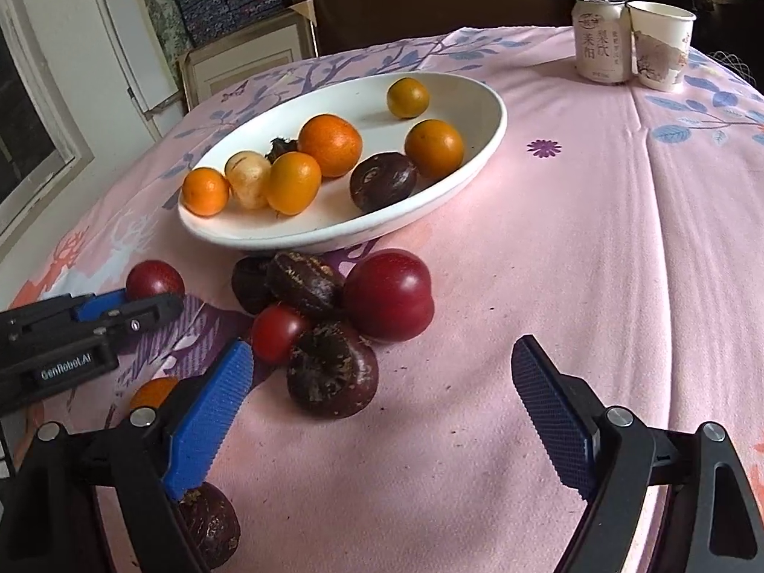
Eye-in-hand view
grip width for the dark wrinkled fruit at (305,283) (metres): 0.026
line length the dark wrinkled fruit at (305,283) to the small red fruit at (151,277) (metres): 0.114
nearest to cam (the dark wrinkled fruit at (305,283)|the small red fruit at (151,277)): dark wrinkled fruit
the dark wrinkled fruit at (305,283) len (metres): 0.037
